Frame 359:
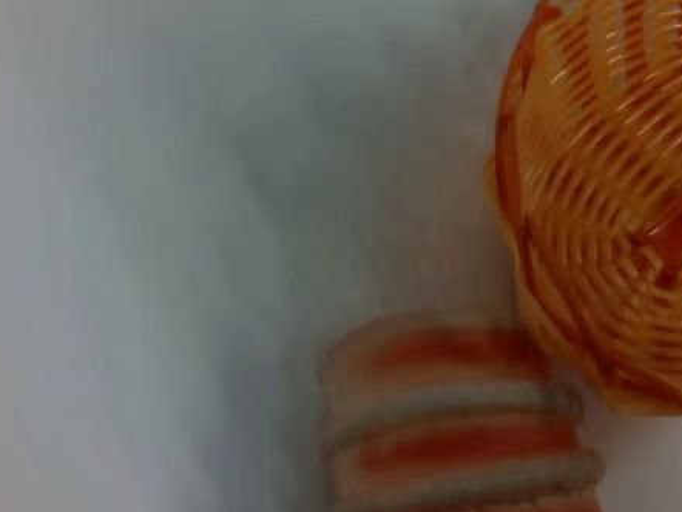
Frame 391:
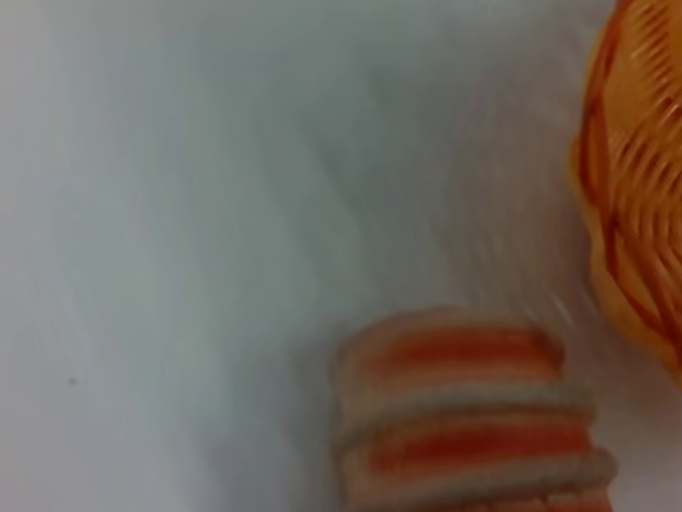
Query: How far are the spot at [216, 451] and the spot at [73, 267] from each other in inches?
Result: 2.1
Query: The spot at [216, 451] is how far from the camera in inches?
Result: 8.1
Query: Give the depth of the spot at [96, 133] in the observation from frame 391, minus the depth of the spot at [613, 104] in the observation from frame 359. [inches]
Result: -1.5
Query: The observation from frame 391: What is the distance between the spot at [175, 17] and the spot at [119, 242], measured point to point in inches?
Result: 2.6
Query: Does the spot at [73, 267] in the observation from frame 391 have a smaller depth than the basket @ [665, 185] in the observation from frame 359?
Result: Yes
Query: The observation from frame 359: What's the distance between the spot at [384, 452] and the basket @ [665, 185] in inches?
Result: 4.9
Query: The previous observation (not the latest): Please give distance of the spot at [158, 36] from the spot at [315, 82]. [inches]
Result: 1.7
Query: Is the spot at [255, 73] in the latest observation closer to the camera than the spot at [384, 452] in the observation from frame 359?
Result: No
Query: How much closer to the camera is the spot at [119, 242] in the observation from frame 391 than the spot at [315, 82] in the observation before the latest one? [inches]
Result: 1.5
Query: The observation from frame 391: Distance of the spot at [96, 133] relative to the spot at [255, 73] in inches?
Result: 1.8
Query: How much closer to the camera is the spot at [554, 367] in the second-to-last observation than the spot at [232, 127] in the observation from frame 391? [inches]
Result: 1.3
